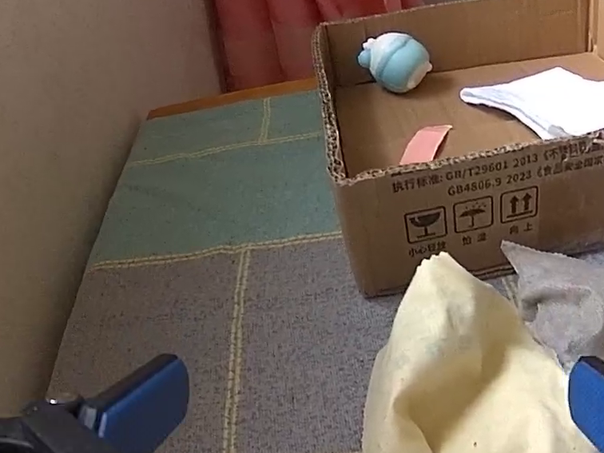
the blue plush toy located at (395, 60) how wide
=> I'd put it at 5.0 centimetres.
What's the depth of the pink strip located at (435, 132) in this frame?
=> Close to 40.3 centimetres.
The pale yellow cloth located at (471, 431) and the blue plush toy located at (395, 60): which one is nearer to the camera?
=> It looks like the pale yellow cloth is nearer.
How far is the grey cloth located at (574, 305) from where the picture was taken?
=> It's 25.4 centimetres away.
